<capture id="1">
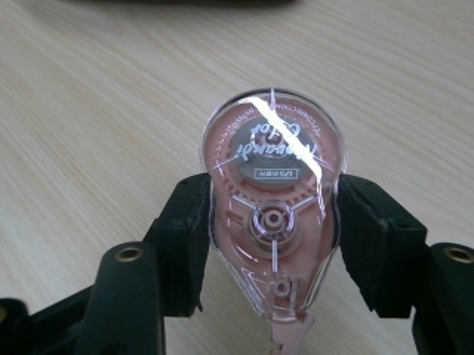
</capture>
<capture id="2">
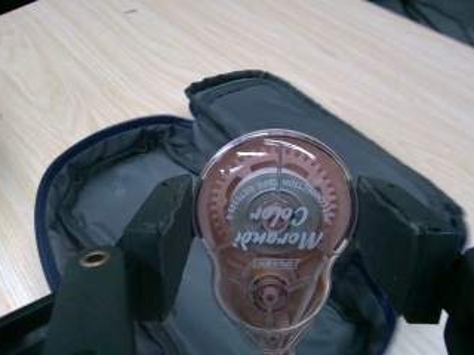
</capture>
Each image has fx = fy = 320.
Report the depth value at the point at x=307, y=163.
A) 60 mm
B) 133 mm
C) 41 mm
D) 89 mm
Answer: D
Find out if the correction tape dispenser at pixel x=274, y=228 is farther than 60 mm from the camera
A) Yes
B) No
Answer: A
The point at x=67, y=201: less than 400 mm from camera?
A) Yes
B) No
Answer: A
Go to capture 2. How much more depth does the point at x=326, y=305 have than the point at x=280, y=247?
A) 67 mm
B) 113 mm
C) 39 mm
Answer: B
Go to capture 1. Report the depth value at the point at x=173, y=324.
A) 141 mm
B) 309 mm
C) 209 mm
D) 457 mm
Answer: A
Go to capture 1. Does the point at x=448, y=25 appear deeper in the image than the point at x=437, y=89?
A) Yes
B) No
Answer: A
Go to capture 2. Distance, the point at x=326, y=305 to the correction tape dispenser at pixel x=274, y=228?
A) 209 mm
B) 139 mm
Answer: B
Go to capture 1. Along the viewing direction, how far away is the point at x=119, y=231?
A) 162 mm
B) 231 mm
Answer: A
